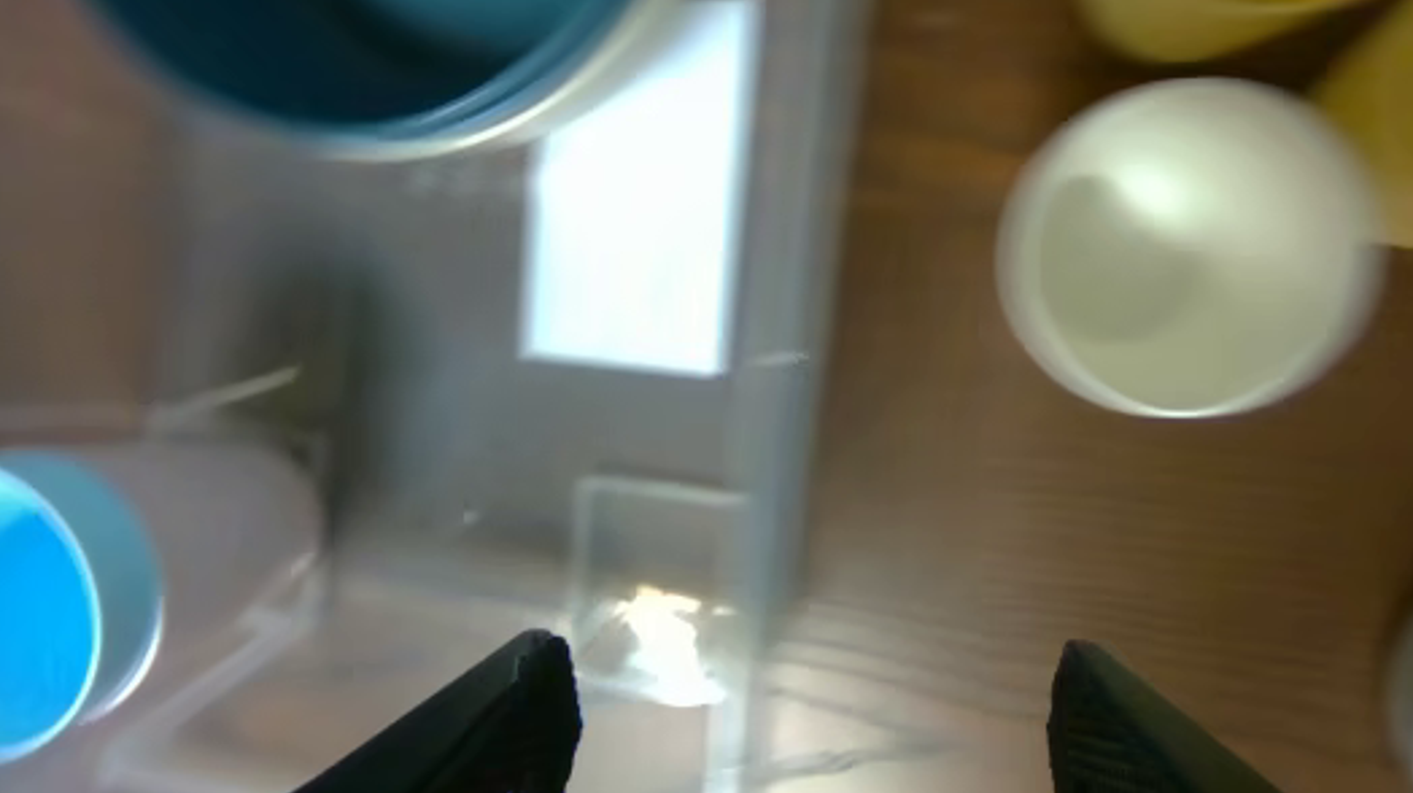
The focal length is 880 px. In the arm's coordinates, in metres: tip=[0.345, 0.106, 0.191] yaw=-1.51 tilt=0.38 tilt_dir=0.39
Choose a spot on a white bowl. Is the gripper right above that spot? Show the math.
White bowl: at (1190, 260)
Going straight down, the gripper lands at: (880, 449)
Error right in the image ≈ 0.096 m
Error up in the image ≈ 0.063 m
Image right, in the arm's axes = (cos(yaw), sin(yaw)) = (cos(-1.51), sin(-1.51)) = (0.061, -0.998)
Image up, in the arm's axes = (-sin(yaw), cos(yaw)) = (0.998, 0.061)
Move = error right · image right + error up · image up = 0.096 · (0.061, -0.998) + 0.063 · (0.998, 0.061) = (0.069, -0.092) m
New position = tip + move = (0.345, 0.106) + (0.069, -0.092) = (0.414, 0.014) m
Distance to move = √(0.069² + (-0.092)²) = 0.115 m
Lined up (within 0.02 m)? 0.115 ≥ 0.02, so no
